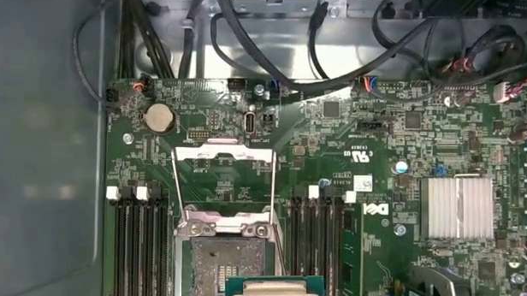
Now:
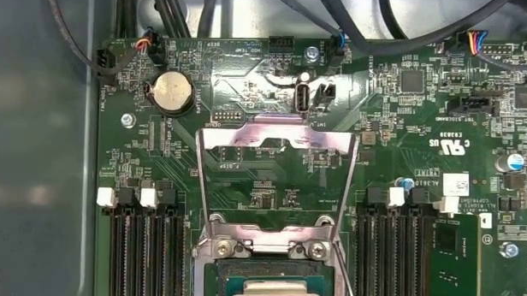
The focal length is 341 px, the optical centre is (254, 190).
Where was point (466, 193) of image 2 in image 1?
[370, 189]
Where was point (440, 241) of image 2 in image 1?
[345, 223]
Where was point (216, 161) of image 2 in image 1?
[190, 167]
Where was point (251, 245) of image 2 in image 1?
[214, 227]
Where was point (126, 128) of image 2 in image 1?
[126, 144]
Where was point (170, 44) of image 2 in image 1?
[158, 83]
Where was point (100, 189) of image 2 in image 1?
[108, 187]
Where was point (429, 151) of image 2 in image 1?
[343, 160]
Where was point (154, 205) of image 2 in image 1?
[146, 199]
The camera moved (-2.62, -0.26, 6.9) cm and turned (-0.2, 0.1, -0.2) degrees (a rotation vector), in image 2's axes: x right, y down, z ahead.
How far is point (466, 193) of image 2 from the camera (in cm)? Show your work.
In image 1: (370, 189)
Lens distortion: small
Without the rotation = (370, 189) rotated by (0.2, -0.1, 0.2) degrees = (369, 188)
Shift in x = 369 - 466 = -97 px
Pixels from centre = 369 - 254 = 115 px
Depth = (focal length * move right - pixels from centre * move ahead) / shift = (341 * (-2.62) - 115 * 6.9) / (-97) = (-893.42 - 793.5) / (-97) = -1686.92 / (-97) = 17.4 cm
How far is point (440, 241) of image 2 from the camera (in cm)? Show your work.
In image 1: (345, 223)
Lens distortion: small
Without the rotation = (345, 223) rotated by (0.2, -0.1, 0.2) degrees = (344, 222)
Shift in x = 344 - 440 = -96 px
Pixels from centre = 344 - 254 = 90 px
Depth = (focal length * move right - pixels from centre * move ahead) / shift = (341 * (-2.62) - 90 * 6.9) / (-96) = (-893.42 - 621) / (-96) = -1514.42 / (-96) = 15.8 cm
